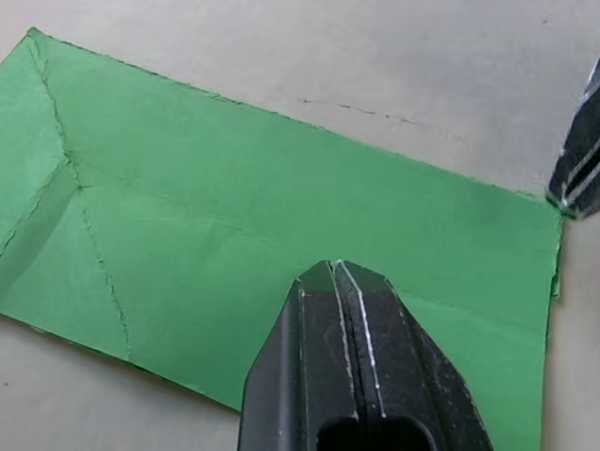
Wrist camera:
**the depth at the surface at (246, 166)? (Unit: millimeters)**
116

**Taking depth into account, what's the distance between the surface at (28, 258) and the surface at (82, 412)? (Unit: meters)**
0.03

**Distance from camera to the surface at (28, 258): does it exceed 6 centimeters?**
Yes

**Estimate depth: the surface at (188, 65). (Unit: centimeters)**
14

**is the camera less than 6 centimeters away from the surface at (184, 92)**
No

